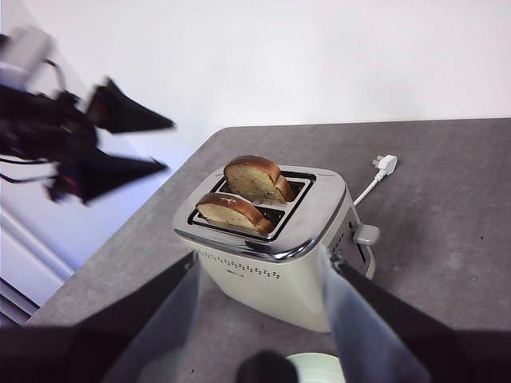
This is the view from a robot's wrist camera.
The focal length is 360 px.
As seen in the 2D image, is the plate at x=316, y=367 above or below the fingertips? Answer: below
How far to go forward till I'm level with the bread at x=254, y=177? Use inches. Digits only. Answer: 13.9
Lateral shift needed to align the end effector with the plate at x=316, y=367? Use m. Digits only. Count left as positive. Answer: -0.069
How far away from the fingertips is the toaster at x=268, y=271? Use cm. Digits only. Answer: 30.2
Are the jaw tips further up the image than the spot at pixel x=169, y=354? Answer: yes
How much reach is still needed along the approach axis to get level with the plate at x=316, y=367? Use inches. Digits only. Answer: 8.8
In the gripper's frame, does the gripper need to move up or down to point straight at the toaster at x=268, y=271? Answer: down
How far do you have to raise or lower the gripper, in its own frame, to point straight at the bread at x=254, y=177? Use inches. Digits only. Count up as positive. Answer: -3.6
